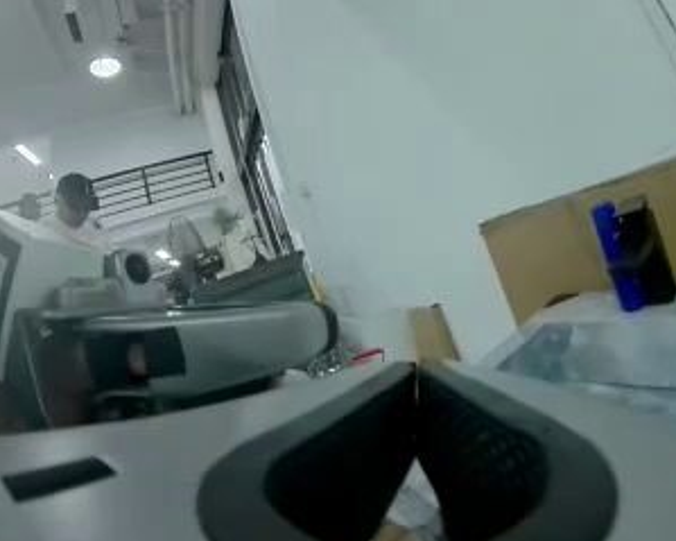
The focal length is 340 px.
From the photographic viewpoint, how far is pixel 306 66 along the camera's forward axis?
4.757 ft

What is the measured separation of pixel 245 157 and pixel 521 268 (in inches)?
181.68

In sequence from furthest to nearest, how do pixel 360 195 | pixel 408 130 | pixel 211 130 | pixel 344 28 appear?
pixel 211 130, pixel 360 195, pixel 344 28, pixel 408 130

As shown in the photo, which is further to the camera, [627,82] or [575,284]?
[575,284]

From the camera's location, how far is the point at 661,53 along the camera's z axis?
1.003ft

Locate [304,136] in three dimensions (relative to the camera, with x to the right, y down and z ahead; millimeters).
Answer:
(-201, -707, 1762)

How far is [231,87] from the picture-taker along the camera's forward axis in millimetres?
4873

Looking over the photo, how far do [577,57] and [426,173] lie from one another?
56.8 centimetres

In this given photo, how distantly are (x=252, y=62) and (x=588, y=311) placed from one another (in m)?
2.555

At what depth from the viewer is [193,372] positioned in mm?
129

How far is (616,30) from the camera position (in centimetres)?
35.2

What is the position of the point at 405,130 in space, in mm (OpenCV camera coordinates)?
(202, -433, 981)

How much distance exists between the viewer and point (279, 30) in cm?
160.3

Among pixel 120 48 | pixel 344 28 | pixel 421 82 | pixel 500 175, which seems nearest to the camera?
pixel 500 175

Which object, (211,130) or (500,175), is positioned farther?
(211,130)

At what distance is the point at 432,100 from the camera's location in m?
0.826

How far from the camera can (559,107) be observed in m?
0.516

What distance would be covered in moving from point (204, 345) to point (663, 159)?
65.9 centimetres

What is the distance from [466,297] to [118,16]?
18.674 feet

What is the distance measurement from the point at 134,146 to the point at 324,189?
5.586 meters

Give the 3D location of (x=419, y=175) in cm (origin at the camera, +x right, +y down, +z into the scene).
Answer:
(24.9, -29.3, 100.9)

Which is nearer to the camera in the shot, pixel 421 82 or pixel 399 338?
pixel 421 82

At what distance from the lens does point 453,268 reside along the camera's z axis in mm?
1034
